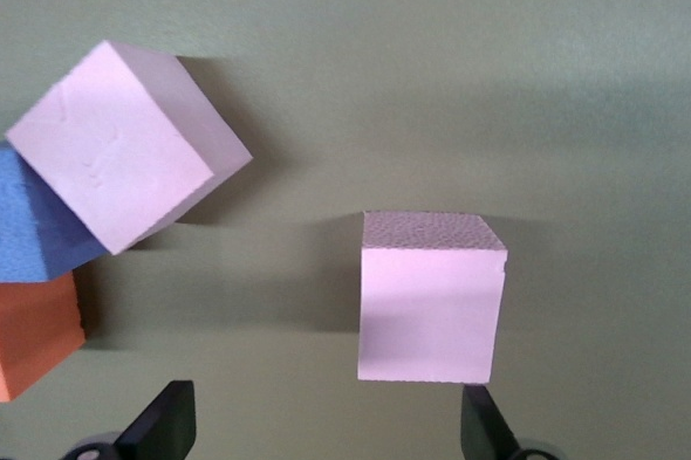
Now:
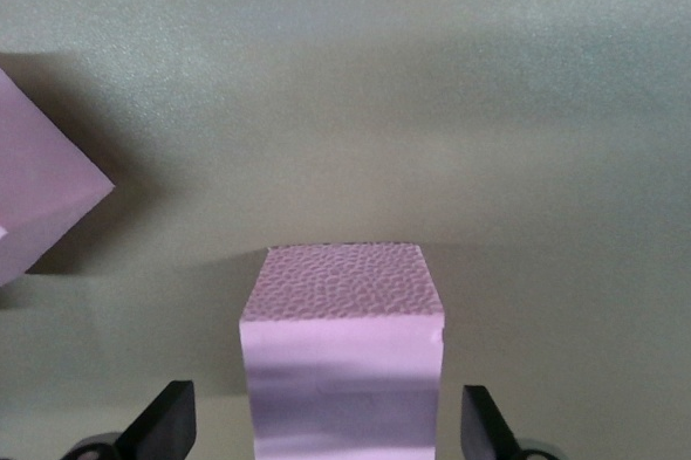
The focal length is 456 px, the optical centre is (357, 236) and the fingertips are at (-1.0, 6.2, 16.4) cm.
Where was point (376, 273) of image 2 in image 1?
[451, 228]
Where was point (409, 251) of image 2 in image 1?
[473, 218]
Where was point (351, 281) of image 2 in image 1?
[435, 231]
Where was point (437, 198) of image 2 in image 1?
[495, 181]
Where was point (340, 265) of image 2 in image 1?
[423, 223]
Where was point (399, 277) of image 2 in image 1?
[470, 231]
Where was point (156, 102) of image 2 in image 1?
[292, 96]
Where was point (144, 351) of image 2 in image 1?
[257, 289]
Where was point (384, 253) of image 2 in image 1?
[454, 218]
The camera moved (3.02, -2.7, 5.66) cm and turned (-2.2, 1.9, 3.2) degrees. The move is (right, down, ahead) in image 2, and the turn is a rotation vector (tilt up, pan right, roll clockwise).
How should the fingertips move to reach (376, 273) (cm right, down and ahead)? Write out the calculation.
In image 1: (451, 228)
Lens distortion: small
Without the rotation = (451, 228) rotated by (2.2, -1.9, -3.2) degrees = (434, 206)
Shift in y = 206 − 273 = -67 px
Pixels from centre = 206 − 236 = -30 px
Depth = (focal length × move down − pixels from centre × move ahead) / shift = (456 × (-2.7) − (-30) × 5.66) / (-67) = (-1231.2 − (-169.8)) / (-67) = -1061.4 / (-67) = 15.8 cm
Right of the camera = (x − centre x) × depth / focal length = (376 − 357) × 15.8 / 456 = 0.7 cm
Down from the camera = (y − centre y) × depth / focal length = (273 − 236) × 15.8 / 456 = 1.3 cm
Offset = (right, down, depth) − fingertips = (0.7, 1.3, 15.8) − (-1.0, 6.2, 16.4) = (1.7, -4.9, -0.6) cm
Between the fingers? no
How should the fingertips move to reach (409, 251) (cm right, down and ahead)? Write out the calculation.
In image 1: (473, 218)
Lens distortion: small
Without the rotation = (473, 218) rotated by (2.2, -1.9, -3.2) degrees = (456, 195)
Shift in y = 195 − 251 = -56 px
Pixels from centre = 195 − 236 = -41 px
Depth = (focal length × move down − pixels from centre × move ahead) / shift = (456 × (-2.7) − (-41) × 5.66) / (-56) = (-1231.2 − (-232.06)) / (-56) = -999.14 / (-56) = 17.8 cm
Right of the camera = (x − centre x) × depth / focal length = (409 − 357) × 17.8 / 456 = 2.0 cm
Down from the camera = (y − centre y) × depth / focal length = (251 − 236) × 17.8 / 456 = 0.6 cm
Offset = (right, down, depth) − fingertips = (2.0, 0.6, 17.8) − (-1.0, 6.2, 16.4) = (3.0, -5.6, 1.4) cm
Between the fingers? no
